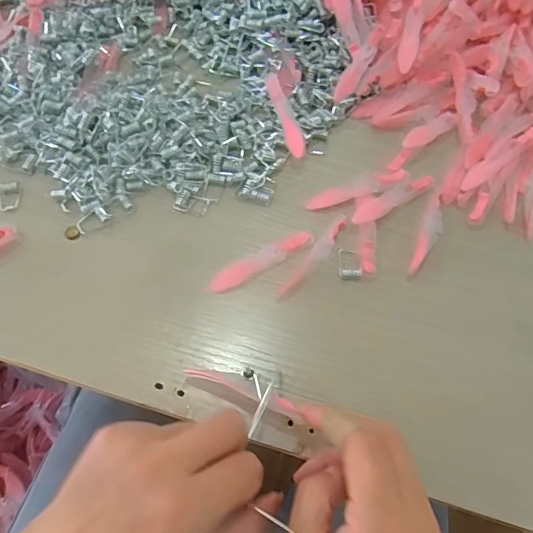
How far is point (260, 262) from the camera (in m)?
0.324
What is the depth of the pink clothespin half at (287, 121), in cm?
36.9
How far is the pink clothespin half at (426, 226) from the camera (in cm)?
33.9
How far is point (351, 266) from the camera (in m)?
0.327
